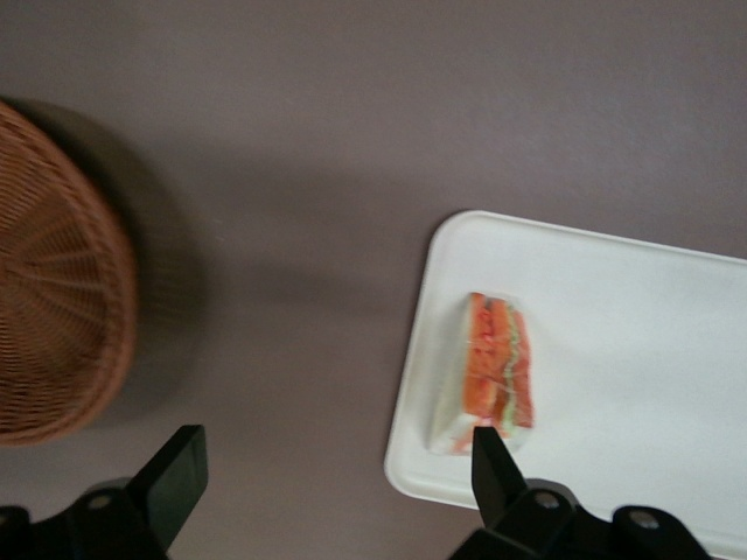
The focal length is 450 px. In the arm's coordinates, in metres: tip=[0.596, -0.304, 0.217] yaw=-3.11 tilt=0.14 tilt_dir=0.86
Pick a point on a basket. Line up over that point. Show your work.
Basket: at (68, 300)
Going straight down, the gripper lands at: (384, 281)
Offset right in the image ≈ -0.268 m
Offset up in the image ≈ -0.016 m
Image right, in the arm's axes = (cos(yaw), sin(yaw)) = (cos(-3.11), sin(-3.11)) = (-1.000, -0.032)
Image up, in the arm's axes = (-sin(yaw), cos(yaw)) = (0.032, -1.000)
Move = offset right × image right + offset up × image up = -0.268 × (-1.000, -0.032) + (-0.016) × (0.032, -1.000) = (0.267, 0.025) m
Target = tip + move = (0.596, -0.304) + (0.267, 0.025) = (0.863, -0.279) m
Distance to move = √(0.267² + 0.025²) = 0.268 m
Lined up before moving (within 0.02 m)? 0.268 ≥ 0.02, so no
